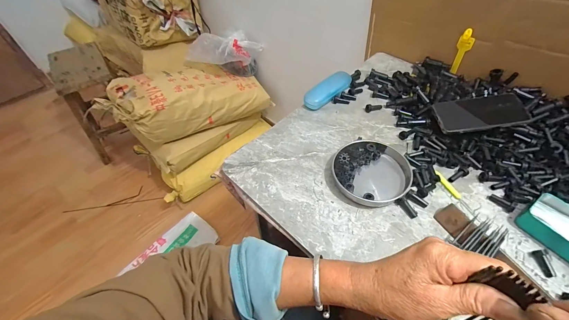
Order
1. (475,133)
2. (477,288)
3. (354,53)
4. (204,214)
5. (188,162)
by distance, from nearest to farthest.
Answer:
(477,288)
(475,133)
(354,53)
(188,162)
(204,214)

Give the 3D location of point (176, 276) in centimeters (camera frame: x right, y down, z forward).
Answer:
(-10.7, 11.5, 25.9)

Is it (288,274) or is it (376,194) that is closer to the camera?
(288,274)

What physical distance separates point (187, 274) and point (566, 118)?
763 mm

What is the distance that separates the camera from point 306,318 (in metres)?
0.561

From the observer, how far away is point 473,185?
0.487 m

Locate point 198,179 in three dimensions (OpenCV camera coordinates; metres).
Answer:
(-0.439, 0.102, 1.338)

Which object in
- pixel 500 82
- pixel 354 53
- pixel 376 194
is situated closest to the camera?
pixel 376 194

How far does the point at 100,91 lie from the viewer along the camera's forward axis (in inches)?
53.57

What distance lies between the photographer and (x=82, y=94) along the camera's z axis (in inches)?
52.06

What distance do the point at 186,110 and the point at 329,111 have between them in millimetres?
719

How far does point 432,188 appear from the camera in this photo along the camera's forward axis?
48.0 centimetres

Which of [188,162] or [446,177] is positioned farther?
[188,162]

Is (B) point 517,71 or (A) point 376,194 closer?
(A) point 376,194

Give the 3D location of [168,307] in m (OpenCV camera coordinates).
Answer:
(-0.105, 0.132, 0.235)

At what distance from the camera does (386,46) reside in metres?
0.786

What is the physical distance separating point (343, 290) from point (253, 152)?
0.356m

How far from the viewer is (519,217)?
1.426 ft

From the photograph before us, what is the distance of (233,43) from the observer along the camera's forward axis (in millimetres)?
1141

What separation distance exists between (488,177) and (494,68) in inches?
11.99

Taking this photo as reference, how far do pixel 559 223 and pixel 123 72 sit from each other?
2231 millimetres

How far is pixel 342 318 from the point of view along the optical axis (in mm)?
1005

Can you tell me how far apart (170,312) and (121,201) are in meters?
1.460
